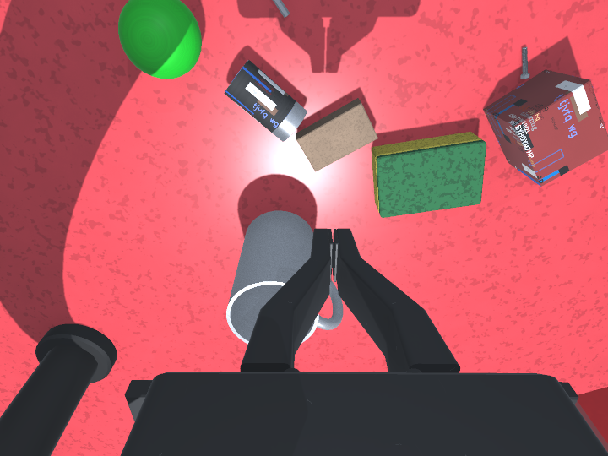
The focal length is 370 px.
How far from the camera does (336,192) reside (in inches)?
14.30

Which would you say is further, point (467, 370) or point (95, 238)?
point (467, 370)

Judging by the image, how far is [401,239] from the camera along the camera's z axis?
15.42 inches

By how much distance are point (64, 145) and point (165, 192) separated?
0.096 meters

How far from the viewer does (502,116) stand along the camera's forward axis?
0.294 metres

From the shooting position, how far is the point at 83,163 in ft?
1.137

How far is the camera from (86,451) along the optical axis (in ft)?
1.942

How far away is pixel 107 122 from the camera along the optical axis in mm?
327

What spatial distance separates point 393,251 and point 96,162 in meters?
0.309

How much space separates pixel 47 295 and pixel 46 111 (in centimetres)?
22.2

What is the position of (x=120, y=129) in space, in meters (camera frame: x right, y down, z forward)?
(-0.165, -0.089, 0.331)

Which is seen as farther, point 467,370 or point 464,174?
point 467,370

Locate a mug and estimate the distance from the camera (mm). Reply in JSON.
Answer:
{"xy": [273, 263], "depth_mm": 294}

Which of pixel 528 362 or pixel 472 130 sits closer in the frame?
pixel 472 130

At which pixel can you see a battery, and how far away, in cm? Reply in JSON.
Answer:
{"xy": [265, 101], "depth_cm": 28.8}

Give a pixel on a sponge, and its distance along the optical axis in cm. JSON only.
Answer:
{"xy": [428, 174], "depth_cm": 32.0}

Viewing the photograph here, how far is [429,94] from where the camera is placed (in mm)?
317

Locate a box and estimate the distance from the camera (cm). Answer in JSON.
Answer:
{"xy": [336, 135], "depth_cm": 31.2}

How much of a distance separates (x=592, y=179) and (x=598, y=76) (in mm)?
99

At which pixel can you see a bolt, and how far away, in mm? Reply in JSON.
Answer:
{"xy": [524, 63], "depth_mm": 301}

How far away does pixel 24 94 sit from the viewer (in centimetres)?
31.5

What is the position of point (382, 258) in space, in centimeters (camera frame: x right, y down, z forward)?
(8.6, 3.4, 40.4)

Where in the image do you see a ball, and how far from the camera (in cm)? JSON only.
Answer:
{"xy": [160, 37], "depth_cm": 24.4}
